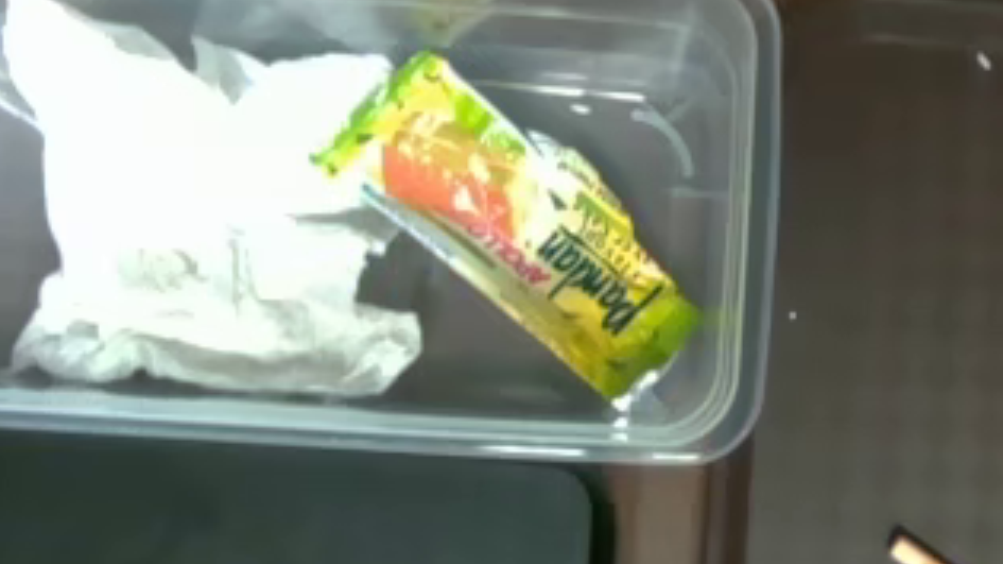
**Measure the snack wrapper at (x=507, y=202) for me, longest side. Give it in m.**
around 0.133m

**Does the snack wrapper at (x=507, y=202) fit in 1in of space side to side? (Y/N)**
N

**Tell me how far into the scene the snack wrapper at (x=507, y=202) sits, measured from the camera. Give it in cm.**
around 35.2cm

